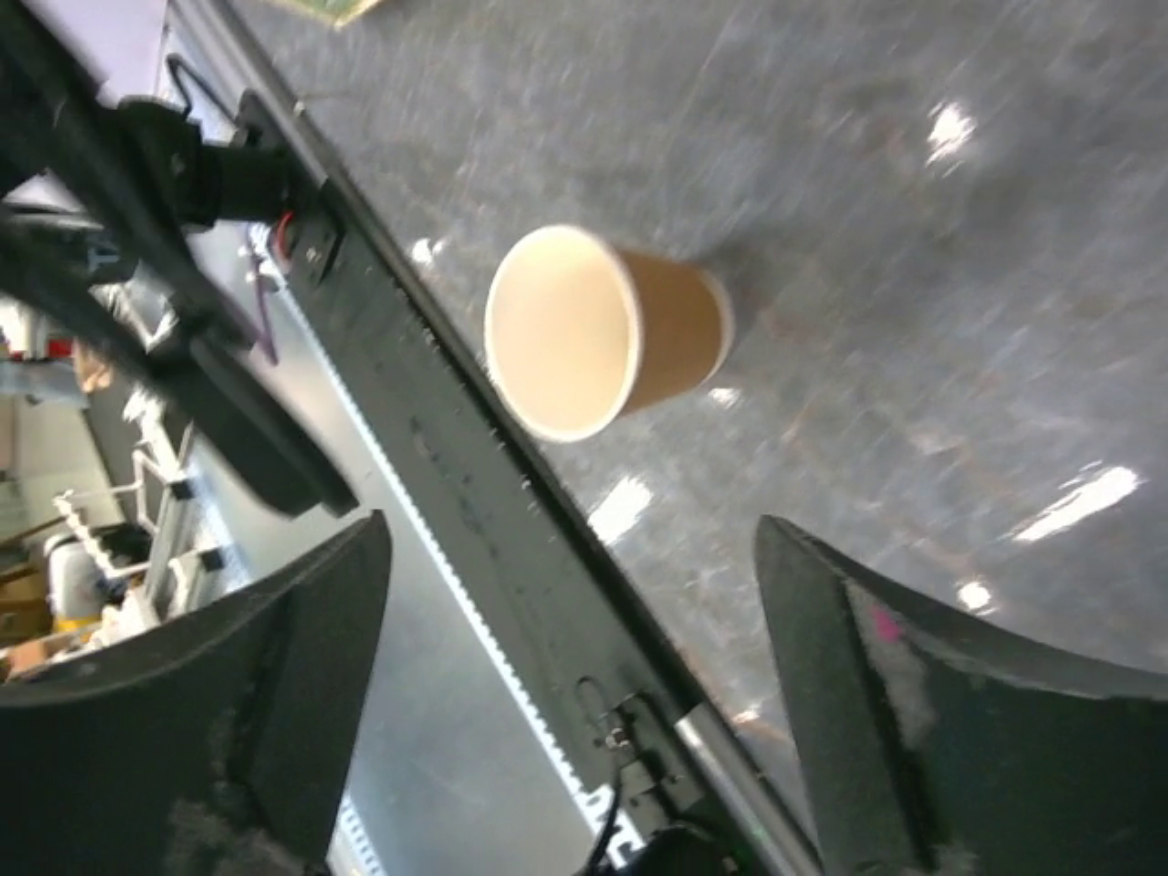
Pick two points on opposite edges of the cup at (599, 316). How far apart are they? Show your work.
Actual size ≈ 8.2 cm
Endpoints: (558, 226), (642, 408)
Size in the image = √((642 − 558)² + (408 − 226)²) = 200 px
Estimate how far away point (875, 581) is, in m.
0.108
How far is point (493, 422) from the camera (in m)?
0.482
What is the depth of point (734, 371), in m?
0.348
